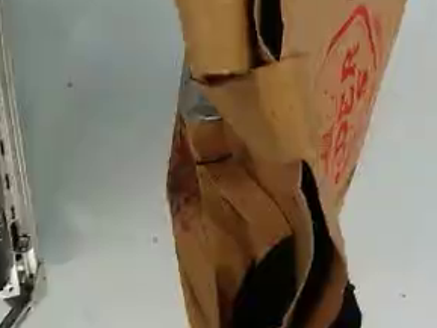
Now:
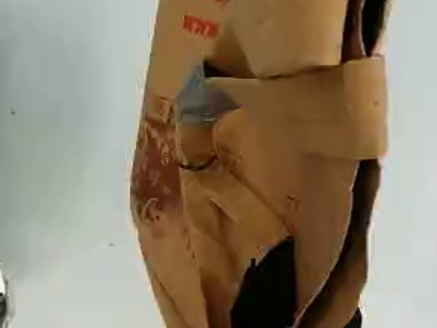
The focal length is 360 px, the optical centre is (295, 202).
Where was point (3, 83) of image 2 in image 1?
[65, 51]
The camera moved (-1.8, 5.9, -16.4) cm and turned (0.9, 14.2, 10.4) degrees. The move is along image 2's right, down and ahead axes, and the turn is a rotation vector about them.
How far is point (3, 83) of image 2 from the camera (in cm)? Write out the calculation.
Match in image 1: (65, 51)
Lens distortion: too large to triangulate
Depth by eye ≈ 62.4 cm
